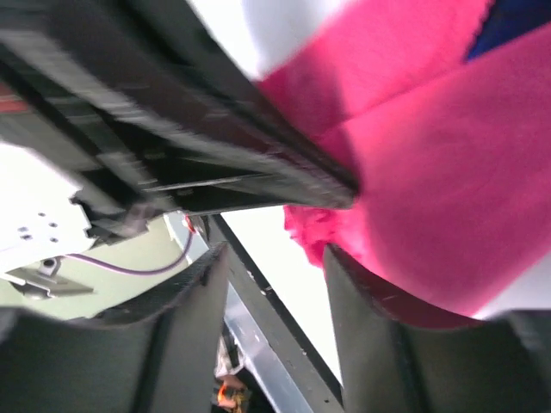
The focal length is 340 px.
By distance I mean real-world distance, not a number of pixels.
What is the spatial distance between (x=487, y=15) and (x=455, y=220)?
0.186 feet

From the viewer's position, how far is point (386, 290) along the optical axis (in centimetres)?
9.0

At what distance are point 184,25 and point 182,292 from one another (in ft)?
0.27

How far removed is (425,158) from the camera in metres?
0.11

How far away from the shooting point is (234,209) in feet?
0.48

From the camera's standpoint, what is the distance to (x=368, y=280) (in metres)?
0.10

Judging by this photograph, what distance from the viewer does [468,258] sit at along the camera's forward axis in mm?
107

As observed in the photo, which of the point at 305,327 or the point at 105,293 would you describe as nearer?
the point at 305,327

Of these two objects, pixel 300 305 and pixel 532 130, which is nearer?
pixel 532 130

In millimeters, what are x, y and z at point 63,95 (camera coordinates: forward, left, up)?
(92, 60, 31)

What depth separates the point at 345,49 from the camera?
0.369 ft

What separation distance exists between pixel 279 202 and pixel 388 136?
5.1cm

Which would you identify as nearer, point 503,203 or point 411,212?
point 503,203

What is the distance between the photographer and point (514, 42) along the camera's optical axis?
7.3 centimetres

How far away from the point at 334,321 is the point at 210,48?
10.6 centimetres

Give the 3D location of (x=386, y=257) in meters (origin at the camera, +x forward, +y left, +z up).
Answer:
(0.141, -0.045, -0.020)

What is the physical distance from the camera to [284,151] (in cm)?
12.1

